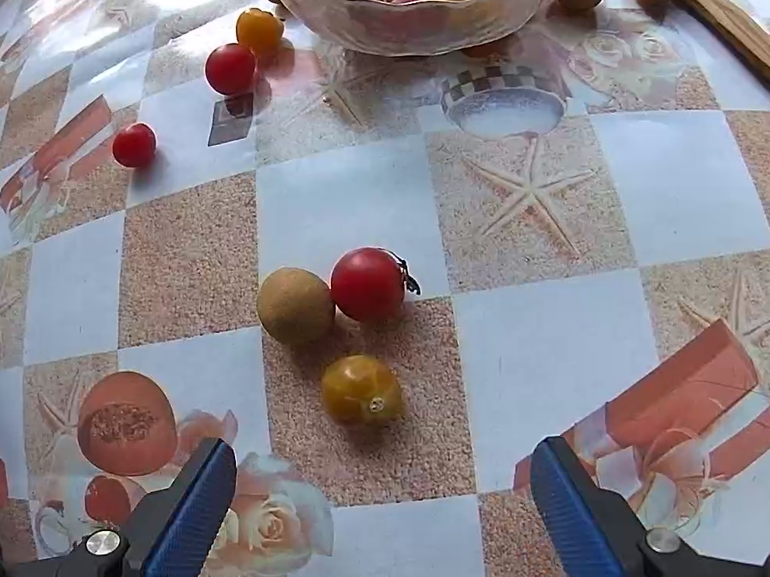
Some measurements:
**Question:** A tray lid slides in from the camera's right side. Which is hidden first: the yellow-orange tomato @ (360, 388) or the long wooden strip @ (728, 19)?
**Answer:** the long wooden strip

**Question:** If the arm on the image's right takes whichever of the two is further right, which does it take, the long wooden strip @ (728, 19) or the yellow-orange tomato @ (360, 388)?
**Answer:** the long wooden strip

